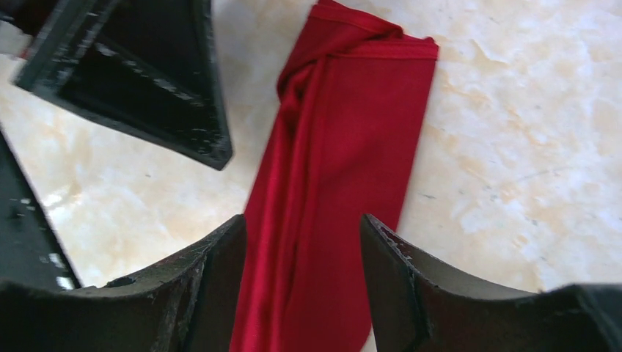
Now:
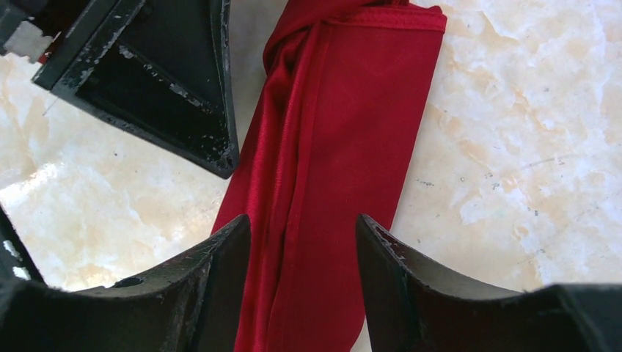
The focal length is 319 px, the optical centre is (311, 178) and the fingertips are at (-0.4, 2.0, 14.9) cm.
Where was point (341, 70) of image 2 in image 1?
[345, 97]
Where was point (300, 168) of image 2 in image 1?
[310, 184]
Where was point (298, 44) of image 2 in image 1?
[306, 75]
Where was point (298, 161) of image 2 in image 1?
[309, 178]
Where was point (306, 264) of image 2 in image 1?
[317, 272]
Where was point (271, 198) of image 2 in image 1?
[284, 212]
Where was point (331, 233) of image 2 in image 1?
[341, 244]
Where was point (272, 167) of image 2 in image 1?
[285, 185]
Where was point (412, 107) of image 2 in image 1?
[410, 127]
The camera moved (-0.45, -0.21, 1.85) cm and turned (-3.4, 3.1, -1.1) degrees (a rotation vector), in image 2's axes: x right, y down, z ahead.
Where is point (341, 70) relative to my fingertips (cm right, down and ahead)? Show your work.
Same point in image 1: (345, 97)
Lens distortion: small
Corrected for the turn = (345, 97) rotated by (3.4, -3.1, 1.1) degrees = (330, 77)
Disparity in x = 330 - 341 = -11 px
Pixels from centre = 330 - 311 = 19 px
Depth = (focal length * move right - pixels from centre * move ahead) / disparity = (319 * (-0.45) - 19 * 1.85) / (-11) = (-143.55 - 35.15) / (-11) = -178.7 / (-11) = 16.2 cm
Right of the camera = (x - centre x) * depth / focal length = (341 - 311) * 16.2 / 319 = 1.5 cm
Down from the camera = (y - centre y) * depth / focal length = (70 - 178) * 16.2 / 319 = -5.5 cm
Offset = (right, down, depth) - fingertips = (1.5, -5.5, 16.2) - (-0.4, 2.0, 14.9) = (1.9, -7.5, 1.3) cm
Would the fingertips close on that exact spot? no
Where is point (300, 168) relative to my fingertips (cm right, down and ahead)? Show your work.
Same point in image 1: (310, 184)
Lens distortion: small
Corrected for the turn = (310, 184) rotated by (3.4, -3.1, 1.1) degrees = (293, 165)
Disparity in x = 293 - 300 = -7 px, too small to triangulate
Depth ≈ 16.8 cm
Right of the camera = (x - centre x) * depth / focal length = (300 - 311) * 16.8 / 319 = -0.6 cm
Down from the camera = (y - centre y) * depth / focal length = (168 - 178) * 16.8 / 319 = -0.5 cm
Offset = (right, down, depth) - fingertips = (-0.6, -0.5, 16.8) - (-0.4, 2.0, 14.9) = (-0.2, -2.5, 1.9) cm
Would the fingertips close on that exact spot? no
